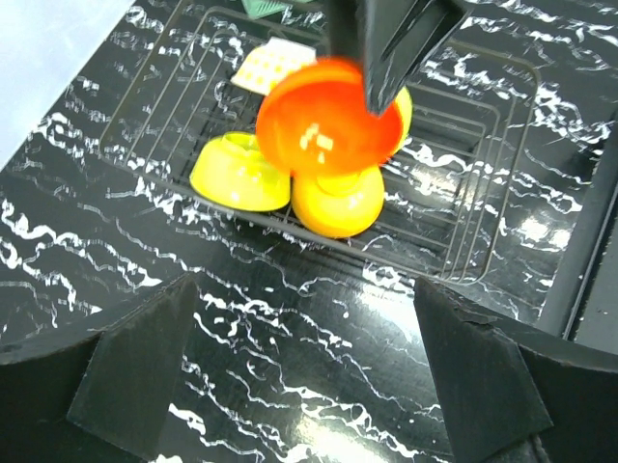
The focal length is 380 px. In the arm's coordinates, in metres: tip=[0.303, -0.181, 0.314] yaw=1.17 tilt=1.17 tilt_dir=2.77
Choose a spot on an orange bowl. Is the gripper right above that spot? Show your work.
Orange bowl: pixel (316, 129)
Going straight down, the gripper lands at: (323, 328)
Error right in the picture ≈ -0.001 m
Error up in the picture ≈ 0.131 m
Picture right, in the arm's axes = (cos(yaw), sin(yaw)) = (cos(1.17), sin(1.17)) = (0.390, 0.921)
Picture up, in the arm's axes = (-sin(yaw), cos(yaw)) = (-0.921, 0.390)
Move = error right * picture right + error up * picture up = -0.001 * (0.390, 0.921) + 0.131 * (-0.921, 0.390) = (-0.121, 0.050) m
New position = tip + move = (0.303, -0.181) + (-0.121, 0.050) = (0.182, -0.131) m
Distance to move = sqrt((-0.121)^2 + 0.050^2) = 0.131 m
Lined up (within 0.02 m)? 0.131 >= 0.02, so no
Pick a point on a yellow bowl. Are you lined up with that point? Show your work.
Yellow bowl: pixel (233, 176)
Going straight down, the gripper lands at: (323, 328)
Error right in the picture ≈ -0.088 m
Error up in the picture ≈ 0.141 m
Picture right, in the arm's axes = (cos(yaw), sin(yaw)) = (cos(1.17), sin(1.17)) = (0.390, 0.921)
Picture up, in the arm's axes = (-sin(yaw), cos(yaw)) = (-0.921, 0.390)
Move = error right * picture right + error up * picture up = -0.088 * (0.390, 0.921) + 0.141 * (-0.921, 0.390) = (-0.164, -0.026) m
New position = tip + move = (0.303, -0.181) + (-0.164, -0.026) = (0.139, -0.207) m
Distance to move = sqrt((-0.164)^2 + (-0.026)^2) = 0.166 m
Lined up (within 0.02 m)? 0.166 >= 0.02, so no
